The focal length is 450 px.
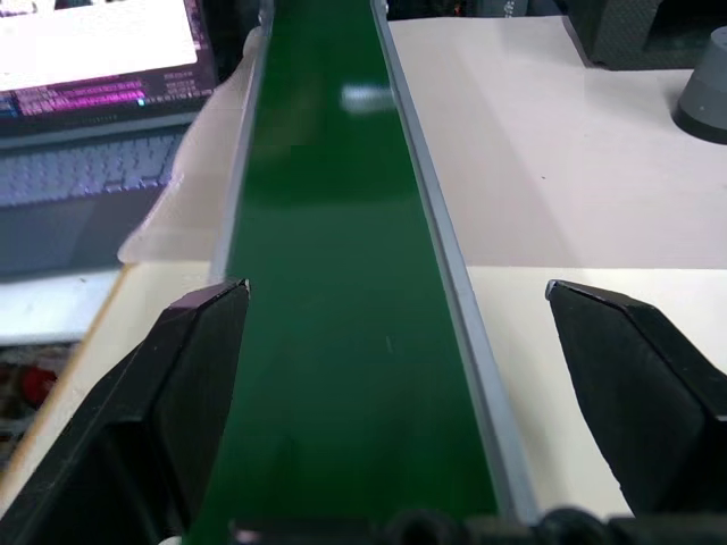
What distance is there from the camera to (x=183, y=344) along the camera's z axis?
0.069 m

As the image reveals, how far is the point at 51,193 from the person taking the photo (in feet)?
1.425

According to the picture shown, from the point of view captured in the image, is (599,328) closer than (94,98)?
Yes

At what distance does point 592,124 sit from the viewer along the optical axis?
0.343 meters

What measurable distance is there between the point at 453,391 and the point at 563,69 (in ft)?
1.280

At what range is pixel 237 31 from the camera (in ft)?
1.391

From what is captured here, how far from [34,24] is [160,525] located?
0.537 meters

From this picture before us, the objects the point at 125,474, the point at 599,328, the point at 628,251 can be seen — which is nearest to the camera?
the point at 125,474

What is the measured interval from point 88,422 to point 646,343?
3.32 inches

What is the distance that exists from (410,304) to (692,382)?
0.296 ft

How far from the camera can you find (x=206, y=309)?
79 mm

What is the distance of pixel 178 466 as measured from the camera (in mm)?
65

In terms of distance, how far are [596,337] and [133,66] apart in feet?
1.640

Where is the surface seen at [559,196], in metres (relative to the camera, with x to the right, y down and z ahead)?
(0.125, -0.049, 0.285)

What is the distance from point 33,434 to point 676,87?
0.491 meters

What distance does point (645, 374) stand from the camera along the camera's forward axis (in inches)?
2.79

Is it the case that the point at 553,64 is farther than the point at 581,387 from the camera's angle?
Yes

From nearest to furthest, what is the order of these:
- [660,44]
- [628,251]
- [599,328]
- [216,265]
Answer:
[599,328] < [216,265] < [628,251] < [660,44]

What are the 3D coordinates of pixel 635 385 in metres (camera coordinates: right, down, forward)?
(0.045, 0.019, 0.073)

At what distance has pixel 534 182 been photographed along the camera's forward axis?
29.7cm

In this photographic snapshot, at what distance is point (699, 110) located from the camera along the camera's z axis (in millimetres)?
318

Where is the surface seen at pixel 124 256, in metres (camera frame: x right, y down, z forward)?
(-0.136, -0.010, 0.251)
